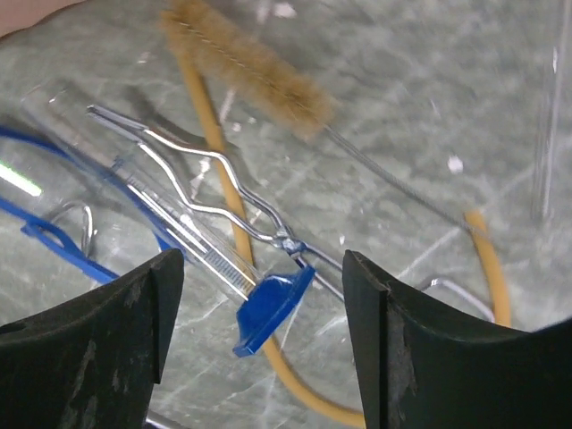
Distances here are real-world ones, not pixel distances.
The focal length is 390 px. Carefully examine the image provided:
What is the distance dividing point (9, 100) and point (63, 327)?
7.56 inches

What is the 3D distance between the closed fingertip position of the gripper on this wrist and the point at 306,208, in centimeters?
6.6

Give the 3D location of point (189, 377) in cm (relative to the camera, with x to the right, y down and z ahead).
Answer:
(-6.1, 10.4, 24.5)

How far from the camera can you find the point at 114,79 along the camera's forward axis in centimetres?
20.0

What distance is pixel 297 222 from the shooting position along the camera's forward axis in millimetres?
211

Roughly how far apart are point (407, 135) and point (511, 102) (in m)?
0.050

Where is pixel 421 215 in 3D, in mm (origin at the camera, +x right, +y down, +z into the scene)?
(71, 1, 204)

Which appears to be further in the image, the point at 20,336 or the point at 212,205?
the point at 212,205

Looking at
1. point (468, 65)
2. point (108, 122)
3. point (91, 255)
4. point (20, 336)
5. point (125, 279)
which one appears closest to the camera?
point (20, 336)

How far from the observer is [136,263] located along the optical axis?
227 millimetres

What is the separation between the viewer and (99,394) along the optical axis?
0.263ft

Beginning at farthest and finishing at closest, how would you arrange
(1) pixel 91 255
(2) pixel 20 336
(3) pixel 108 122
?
(1) pixel 91 255, (3) pixel 108 122, (2) pixel 20 336

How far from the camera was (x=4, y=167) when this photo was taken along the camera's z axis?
219mm

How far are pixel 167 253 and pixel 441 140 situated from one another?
0.141m

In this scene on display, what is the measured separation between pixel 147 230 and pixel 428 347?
18.6 centimetres

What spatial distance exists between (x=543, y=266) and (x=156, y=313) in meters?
0.196

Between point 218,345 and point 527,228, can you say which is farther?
point 218,345

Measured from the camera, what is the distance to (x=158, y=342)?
4.70 inches

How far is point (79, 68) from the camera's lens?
200 mm

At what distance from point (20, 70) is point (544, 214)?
285mm

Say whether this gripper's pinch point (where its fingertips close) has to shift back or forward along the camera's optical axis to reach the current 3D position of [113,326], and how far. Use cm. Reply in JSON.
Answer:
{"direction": "back", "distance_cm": 6.2}

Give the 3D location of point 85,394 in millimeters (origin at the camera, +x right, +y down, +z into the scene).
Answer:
(-39, 35, 75)

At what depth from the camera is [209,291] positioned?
227 millimetres

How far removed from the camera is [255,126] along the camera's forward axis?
19.9 cm

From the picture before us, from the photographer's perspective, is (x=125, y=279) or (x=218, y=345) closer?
(x=125, y=279)

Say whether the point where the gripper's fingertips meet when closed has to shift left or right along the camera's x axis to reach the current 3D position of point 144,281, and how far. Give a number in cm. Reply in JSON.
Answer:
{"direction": "left", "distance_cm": 3.1}

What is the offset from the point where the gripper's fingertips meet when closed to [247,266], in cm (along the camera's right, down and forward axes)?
(-1.3, 1.2, 7.1)
